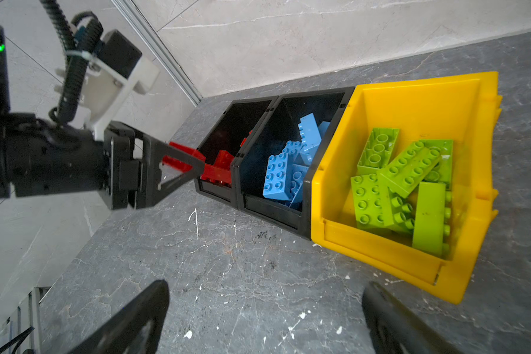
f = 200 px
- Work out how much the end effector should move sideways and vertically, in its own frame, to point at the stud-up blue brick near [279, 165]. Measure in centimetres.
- Right by 2.1 cm, then down by 2.6 cm.
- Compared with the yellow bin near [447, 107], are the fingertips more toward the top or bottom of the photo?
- Bottom.
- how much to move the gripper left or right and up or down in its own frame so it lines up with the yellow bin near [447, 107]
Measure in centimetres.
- Right by 19.3 cm, then up by 5.4 cm.
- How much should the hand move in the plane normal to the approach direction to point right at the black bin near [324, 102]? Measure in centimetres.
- Right by 8.3 cm, then up by 4.8 cm.
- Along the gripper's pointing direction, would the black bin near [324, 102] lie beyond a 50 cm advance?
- No.
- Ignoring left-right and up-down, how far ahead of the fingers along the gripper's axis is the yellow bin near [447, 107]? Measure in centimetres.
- 15.3 cm.
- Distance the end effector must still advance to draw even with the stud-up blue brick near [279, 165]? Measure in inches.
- 7.5 in.
